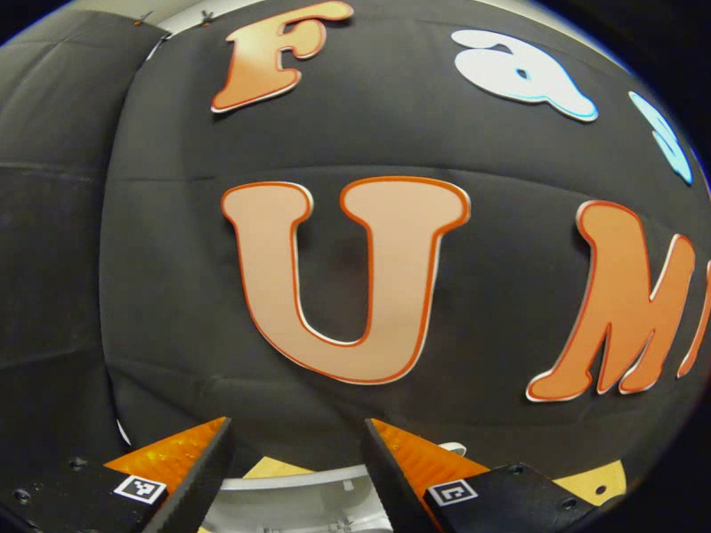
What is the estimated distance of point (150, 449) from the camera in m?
0.078

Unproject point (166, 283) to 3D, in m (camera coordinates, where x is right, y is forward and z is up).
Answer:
(-0.340, 0.434, -0.030)

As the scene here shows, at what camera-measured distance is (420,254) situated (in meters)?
0.307

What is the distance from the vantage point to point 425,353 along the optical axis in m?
0.355

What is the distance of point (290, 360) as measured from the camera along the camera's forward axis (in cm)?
39.7

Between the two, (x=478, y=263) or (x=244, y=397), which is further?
(x=244, y=397)

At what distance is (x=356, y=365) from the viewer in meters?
0.360

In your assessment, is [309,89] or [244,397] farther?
[244,397]

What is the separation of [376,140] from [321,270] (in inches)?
7.97

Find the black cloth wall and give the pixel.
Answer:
(23, 247)

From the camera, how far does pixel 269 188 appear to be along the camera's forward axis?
342mm

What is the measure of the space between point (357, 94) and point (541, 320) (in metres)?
0.404

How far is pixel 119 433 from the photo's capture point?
44.4 centimetres

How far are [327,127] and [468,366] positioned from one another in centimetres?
40.0

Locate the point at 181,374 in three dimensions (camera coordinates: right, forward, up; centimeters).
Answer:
(-33.5, 44.4, -24.1)

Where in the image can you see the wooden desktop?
(597, 480)

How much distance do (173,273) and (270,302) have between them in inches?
8.21

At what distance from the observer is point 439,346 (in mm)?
350
